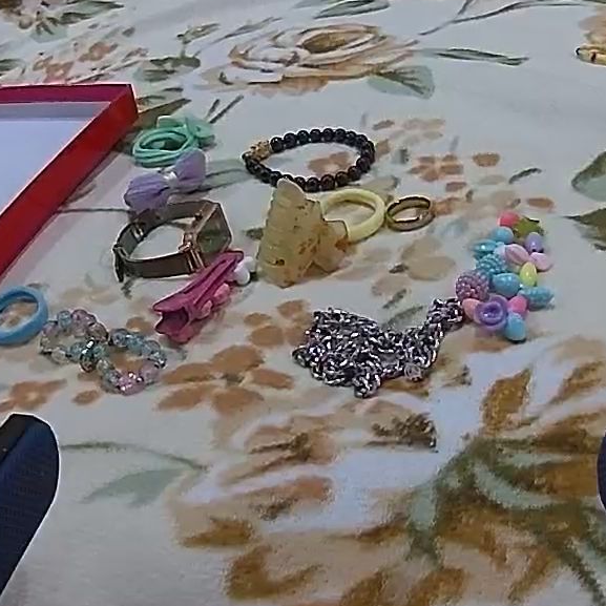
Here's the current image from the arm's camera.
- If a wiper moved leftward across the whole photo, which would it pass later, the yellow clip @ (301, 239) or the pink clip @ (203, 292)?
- The pink clip.
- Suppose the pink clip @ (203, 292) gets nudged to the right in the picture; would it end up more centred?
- Yes.
